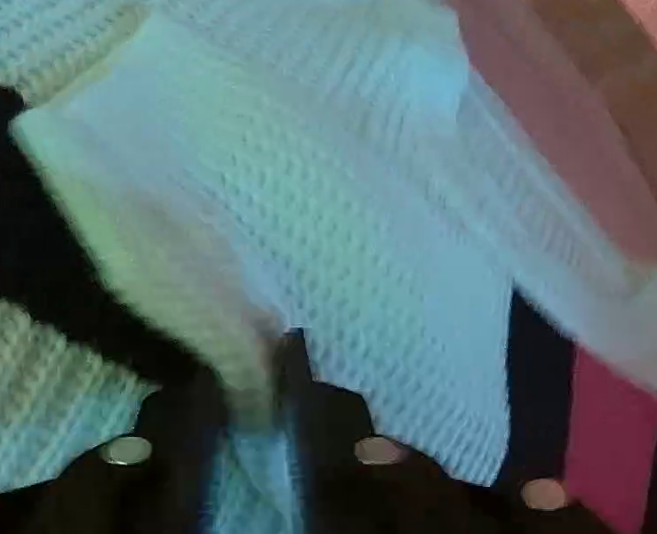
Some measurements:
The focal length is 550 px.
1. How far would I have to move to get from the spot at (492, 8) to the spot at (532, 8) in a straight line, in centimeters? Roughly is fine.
4
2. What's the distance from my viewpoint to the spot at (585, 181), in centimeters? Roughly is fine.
28
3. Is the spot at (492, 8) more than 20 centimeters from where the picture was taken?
Yes
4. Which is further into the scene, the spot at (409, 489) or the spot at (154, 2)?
spot at (154, 2)
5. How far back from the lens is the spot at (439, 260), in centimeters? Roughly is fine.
17
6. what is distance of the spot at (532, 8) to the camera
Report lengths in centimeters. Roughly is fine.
30
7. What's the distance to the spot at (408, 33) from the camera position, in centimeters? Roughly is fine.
20
